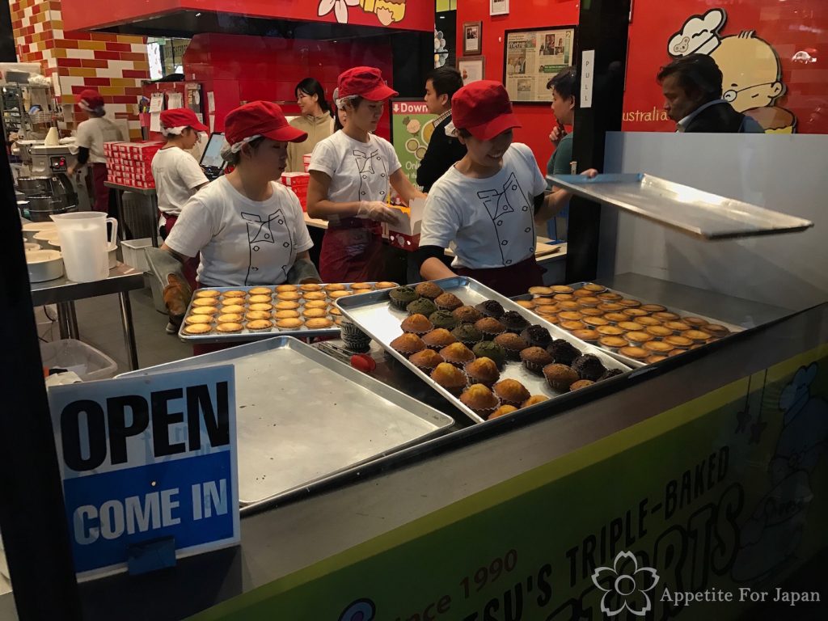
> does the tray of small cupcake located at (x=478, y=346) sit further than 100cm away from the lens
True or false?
True.
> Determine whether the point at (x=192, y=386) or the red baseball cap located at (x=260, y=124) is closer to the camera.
The point at (x=192, y=386) is closer.
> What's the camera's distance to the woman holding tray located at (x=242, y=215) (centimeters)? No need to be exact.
I'd say 283cm.
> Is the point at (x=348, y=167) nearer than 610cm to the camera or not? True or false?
True.
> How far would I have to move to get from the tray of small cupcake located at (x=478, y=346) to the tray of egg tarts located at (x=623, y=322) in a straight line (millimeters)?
Close to 488mm.
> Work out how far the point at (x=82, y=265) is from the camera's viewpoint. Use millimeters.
It's 2724mm away.
